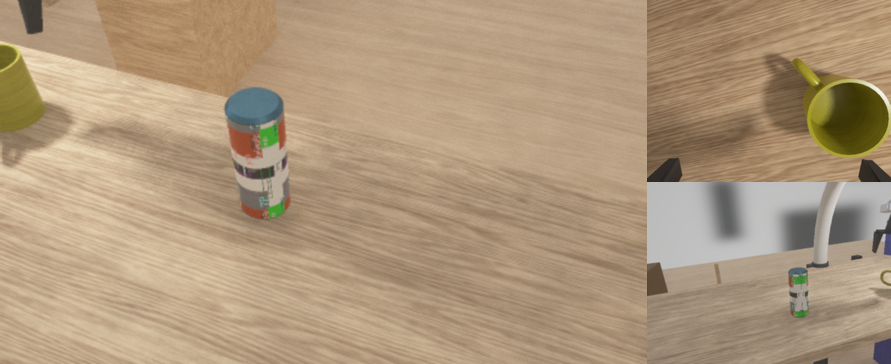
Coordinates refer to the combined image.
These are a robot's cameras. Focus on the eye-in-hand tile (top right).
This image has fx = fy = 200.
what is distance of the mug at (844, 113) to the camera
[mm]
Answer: 246 mm
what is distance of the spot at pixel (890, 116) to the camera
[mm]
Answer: 167 mm
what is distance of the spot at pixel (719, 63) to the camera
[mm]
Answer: 262 mm
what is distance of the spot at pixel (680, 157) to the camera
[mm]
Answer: 287 mm
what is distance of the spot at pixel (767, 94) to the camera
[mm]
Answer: 259 mm
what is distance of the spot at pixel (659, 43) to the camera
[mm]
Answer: 268 mm
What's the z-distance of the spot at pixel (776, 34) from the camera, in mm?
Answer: 248 mm
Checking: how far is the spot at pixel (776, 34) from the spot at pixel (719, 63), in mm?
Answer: 84 mm
